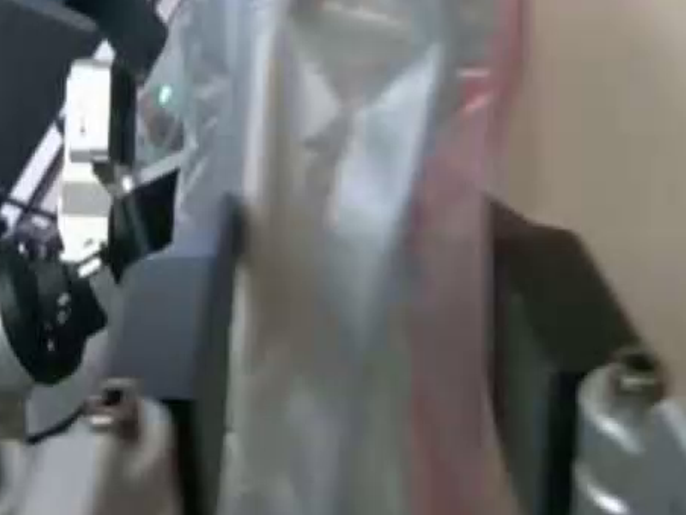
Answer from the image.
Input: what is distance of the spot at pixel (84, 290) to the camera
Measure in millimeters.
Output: around 353 mm
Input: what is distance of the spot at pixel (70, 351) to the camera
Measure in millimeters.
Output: around 362 mm
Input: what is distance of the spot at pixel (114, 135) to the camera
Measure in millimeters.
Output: around 359 mm
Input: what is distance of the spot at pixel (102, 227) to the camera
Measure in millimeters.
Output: around 353 mm
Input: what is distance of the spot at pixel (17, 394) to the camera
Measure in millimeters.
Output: around 355 mm
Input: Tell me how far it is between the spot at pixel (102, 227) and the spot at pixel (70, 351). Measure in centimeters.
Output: around 5.0 cm
